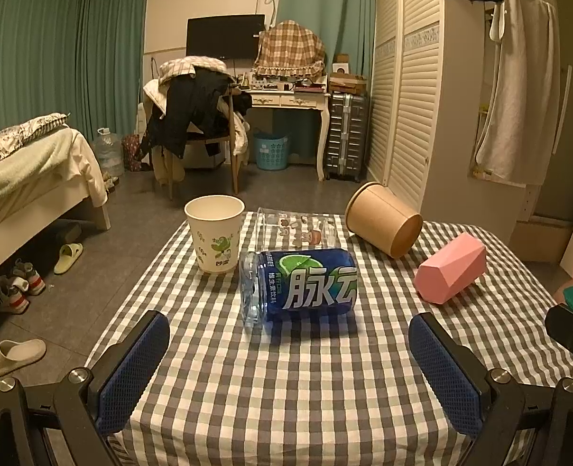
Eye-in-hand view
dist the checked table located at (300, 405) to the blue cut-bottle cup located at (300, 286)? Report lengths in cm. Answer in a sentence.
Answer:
Measured point to point, the checked table located at (300, 405) and the blue cut-bottle cup located at (300, 286) are 10.4 cm apart.
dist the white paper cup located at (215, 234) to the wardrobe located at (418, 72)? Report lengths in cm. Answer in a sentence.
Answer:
Measured point to point, the white paper cup located at (215, 234) and the wardrobe located at (418, 72) are 152.7 cm apart.
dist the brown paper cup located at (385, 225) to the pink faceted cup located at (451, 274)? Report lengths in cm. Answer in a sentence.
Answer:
Measured point to point, the brown paper cup located at (385, 225) and the pink faceted cup located at (451, 274) are 11.6 cm apart.
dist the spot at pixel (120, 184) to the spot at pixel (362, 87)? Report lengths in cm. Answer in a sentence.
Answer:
Measured point to point, the spot at pixel (120, 184) and the spot at pixel (362, 87) are 211.9 cm apart.
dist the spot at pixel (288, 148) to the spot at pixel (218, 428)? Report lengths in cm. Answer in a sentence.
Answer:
Measured point to point, the spot at pixel (288, 148) and the spot at pixel (218, 428) are 249.9 cm apart.
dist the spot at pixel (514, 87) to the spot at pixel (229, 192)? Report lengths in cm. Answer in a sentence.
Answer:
Measured point to point, the spot at pixel (514, 87) and the spot at pixel (229, 192) are 183.5 cm apart.
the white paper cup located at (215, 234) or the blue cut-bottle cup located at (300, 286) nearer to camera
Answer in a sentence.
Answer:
Comparing the white paper cup located at (215, 234) and the blue cut-bottle cup located at (300, 286), the smaller distance from the camera belongs to the blue cut-bottle cup.
